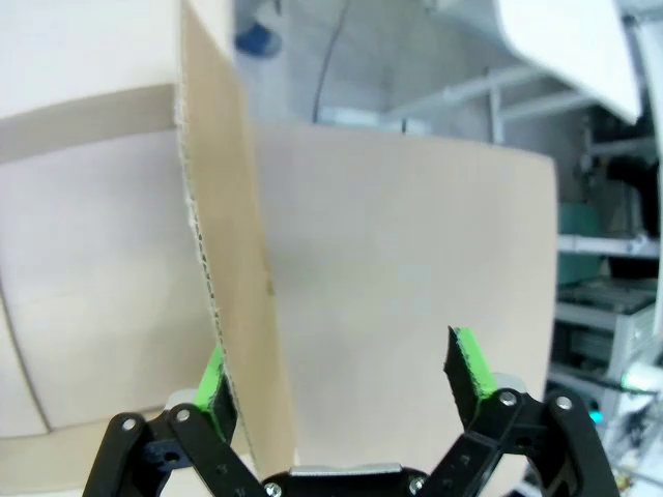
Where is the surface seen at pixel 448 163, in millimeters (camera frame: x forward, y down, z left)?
(423, -110, -137)

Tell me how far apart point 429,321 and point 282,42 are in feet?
3.51

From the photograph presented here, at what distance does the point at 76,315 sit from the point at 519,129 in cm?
183.5

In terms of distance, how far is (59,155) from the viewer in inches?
10.07

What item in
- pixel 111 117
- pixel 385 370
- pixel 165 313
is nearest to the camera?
pixel 111 117

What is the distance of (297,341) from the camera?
362 mm

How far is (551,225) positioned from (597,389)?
103.3 centimetres

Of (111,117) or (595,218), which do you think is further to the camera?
(595,218)

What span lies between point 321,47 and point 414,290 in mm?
1073

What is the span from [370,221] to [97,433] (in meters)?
0.34

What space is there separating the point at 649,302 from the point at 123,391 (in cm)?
170.9

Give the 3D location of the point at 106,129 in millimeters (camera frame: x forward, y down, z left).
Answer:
(251, -101, 180)

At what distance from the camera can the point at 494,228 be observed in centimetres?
46.2

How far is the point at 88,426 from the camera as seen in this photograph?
275mm

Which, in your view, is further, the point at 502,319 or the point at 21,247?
the point at 502,319

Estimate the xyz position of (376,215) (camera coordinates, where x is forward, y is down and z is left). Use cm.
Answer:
(38.7, -4.2, -4.6)

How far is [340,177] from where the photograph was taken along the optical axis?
36.8 centimetres

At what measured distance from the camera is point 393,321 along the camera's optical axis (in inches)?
15.96

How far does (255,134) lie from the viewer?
1.082 ft

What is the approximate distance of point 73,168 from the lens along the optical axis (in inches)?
10.33

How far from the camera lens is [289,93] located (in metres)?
1.14

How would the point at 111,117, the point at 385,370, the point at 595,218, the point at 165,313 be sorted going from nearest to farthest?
the point at 111,117 < the point at 165,313 < the point at 385,370 < the point at 595,218

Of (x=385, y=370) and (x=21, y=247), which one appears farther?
(x=385, y=370)
